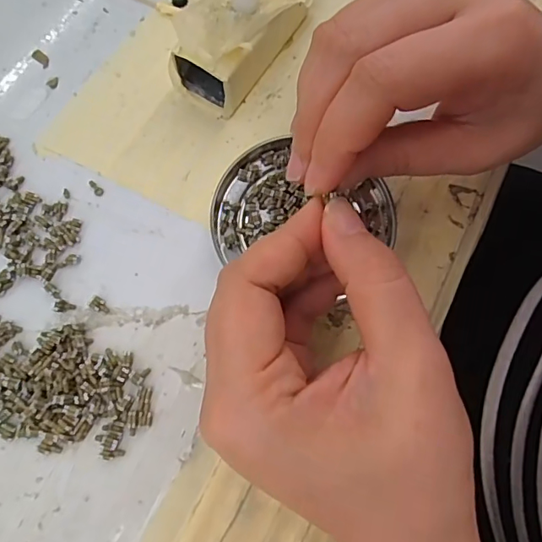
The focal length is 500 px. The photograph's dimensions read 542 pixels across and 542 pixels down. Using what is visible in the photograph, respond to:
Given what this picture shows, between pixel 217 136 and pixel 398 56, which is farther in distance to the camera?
pixel 217 136

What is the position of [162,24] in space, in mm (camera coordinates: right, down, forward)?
(-57, -130, 248)

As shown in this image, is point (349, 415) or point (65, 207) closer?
point (349, 415)

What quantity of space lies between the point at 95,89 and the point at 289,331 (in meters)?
0.154

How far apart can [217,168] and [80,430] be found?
0.122m

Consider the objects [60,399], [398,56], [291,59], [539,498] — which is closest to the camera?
[398,56]

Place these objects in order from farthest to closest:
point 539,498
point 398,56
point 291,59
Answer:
point 539,498 → point 291,59 → point 398,56

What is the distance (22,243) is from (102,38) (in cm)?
11.3

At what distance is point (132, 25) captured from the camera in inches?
9.74

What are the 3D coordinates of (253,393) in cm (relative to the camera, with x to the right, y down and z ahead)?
(-0.5, 3.2, 14.2)

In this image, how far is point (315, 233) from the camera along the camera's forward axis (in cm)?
15.9

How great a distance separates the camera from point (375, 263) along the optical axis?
0.149 m

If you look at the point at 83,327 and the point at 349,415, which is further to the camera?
the point at 83,327

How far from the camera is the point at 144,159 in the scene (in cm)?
23.2

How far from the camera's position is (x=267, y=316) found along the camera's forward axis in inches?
5.88

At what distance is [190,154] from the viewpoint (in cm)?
23.3

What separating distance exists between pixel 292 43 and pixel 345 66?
12.0 cm

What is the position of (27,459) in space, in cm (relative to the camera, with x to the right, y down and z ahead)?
(-9.2, 7.0, 20.3)

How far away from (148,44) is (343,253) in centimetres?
16.7

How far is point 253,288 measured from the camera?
151 millimetres

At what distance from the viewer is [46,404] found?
200 millimetres

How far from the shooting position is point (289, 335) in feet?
0.623

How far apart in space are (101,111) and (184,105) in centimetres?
4.0
